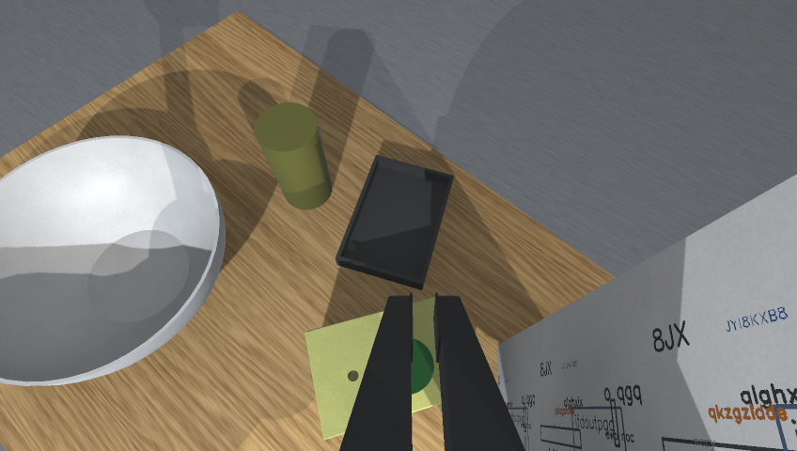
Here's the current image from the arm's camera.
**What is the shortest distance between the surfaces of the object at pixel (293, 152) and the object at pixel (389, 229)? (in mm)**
~20 millimetres

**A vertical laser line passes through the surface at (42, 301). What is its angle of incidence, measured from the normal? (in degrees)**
~40°

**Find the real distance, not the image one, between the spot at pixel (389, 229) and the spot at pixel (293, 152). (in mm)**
~74 millimetres

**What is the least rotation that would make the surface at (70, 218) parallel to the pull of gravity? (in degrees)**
~43°

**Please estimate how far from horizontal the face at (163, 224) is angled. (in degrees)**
~34°

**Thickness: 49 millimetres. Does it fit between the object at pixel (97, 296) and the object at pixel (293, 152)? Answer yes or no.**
No

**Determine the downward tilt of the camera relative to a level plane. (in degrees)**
~65°

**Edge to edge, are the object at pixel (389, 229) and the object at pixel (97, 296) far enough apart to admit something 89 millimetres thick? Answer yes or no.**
No

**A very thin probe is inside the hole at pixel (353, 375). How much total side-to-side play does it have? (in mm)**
~5 millimetres

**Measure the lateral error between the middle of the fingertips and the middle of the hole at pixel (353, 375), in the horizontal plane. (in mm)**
~32 millimetres

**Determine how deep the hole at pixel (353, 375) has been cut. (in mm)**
~7 millimetres

